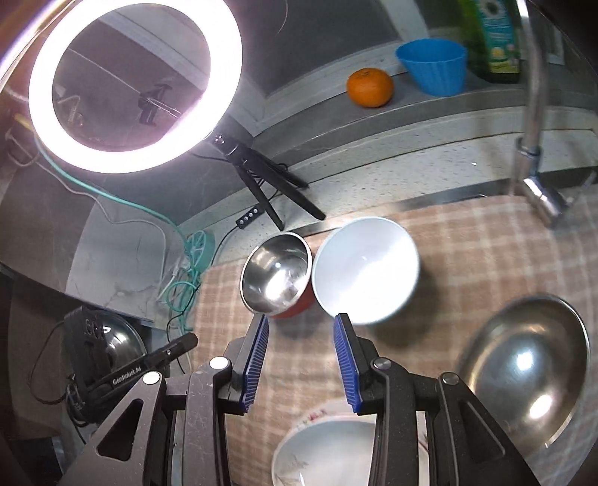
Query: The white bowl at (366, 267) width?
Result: ~10.5 centimeters
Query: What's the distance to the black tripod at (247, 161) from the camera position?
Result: ~27.7 centimeters
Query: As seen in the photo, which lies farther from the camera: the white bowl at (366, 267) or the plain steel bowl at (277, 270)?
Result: the plain steel bowl
